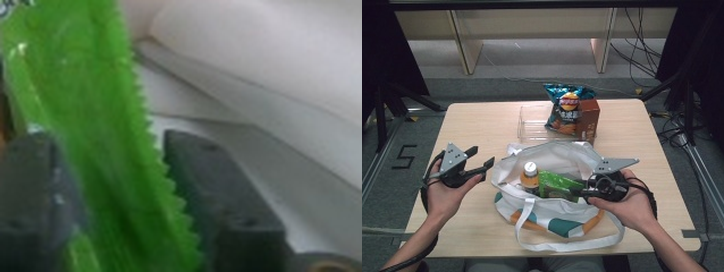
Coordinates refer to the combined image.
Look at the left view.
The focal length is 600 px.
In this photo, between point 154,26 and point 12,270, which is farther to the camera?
point 154,26

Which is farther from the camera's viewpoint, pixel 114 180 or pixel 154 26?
pixel 154 26

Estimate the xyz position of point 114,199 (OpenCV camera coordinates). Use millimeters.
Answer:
(-11, 10, 92)

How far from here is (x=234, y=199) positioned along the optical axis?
0.278 feet

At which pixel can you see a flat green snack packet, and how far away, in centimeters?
(91, 111), 10.0 centimeters

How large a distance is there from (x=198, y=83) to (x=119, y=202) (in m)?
0.198

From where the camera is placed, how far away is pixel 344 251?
25.2cm

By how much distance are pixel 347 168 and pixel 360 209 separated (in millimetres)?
17

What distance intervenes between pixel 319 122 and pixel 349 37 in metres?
0.045

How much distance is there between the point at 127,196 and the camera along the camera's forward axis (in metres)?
0.090

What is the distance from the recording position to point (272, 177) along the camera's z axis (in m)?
0.269

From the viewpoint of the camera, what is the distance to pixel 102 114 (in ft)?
0.315

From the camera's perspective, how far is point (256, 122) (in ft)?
0.911

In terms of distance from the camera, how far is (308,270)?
7.4 centimetres

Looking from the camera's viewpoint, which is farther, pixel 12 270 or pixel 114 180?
pixel 114 180

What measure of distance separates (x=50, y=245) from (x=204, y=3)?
243 millimetres

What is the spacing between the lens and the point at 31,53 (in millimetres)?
128

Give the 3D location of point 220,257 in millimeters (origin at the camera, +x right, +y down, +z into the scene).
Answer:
(5, 15, 77)
